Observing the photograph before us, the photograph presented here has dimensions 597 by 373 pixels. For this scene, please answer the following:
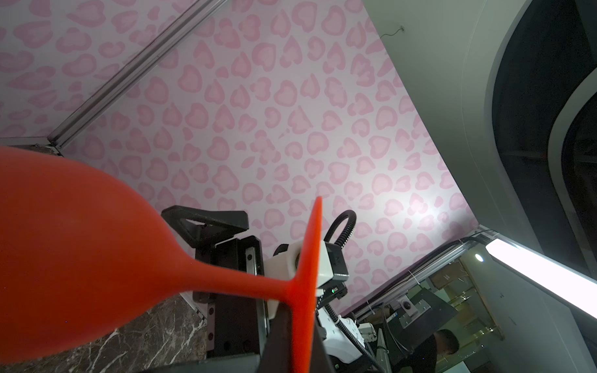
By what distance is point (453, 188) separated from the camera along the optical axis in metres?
0.768

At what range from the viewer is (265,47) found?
631mm

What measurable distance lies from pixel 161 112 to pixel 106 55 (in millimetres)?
168

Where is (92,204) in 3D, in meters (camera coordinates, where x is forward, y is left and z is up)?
(0.082, 0.080, -0.006)

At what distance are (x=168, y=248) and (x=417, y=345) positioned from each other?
2.615ft

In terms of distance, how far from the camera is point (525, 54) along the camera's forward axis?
1.702 m

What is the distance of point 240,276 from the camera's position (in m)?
0.088

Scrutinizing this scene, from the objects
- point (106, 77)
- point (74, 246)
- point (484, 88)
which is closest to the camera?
point (74, 246)

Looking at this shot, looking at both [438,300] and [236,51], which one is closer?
[236,51]

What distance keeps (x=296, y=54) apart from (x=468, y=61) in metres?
1.874

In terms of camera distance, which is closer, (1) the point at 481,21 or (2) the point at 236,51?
(2) the point at 236,51

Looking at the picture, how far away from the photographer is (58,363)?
37.5 cm

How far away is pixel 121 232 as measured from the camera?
0.083 metres

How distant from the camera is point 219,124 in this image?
0.670 metres

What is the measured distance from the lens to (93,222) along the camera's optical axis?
3.10 inches

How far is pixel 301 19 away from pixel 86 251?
0.725 metres

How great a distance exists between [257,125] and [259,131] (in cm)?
1.8

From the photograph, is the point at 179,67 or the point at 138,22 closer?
the point at 138,22

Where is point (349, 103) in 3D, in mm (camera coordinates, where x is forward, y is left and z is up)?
(691, -157, 243)

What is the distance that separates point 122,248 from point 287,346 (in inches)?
2.73

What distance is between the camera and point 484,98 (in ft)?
6.152

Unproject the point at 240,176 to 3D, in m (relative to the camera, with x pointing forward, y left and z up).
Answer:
(0.712, 0.194, 0.030)

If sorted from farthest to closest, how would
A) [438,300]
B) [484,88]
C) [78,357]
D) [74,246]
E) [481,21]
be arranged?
[484,88] > [481,21] > [438,300] > [78,357] > [74,246]
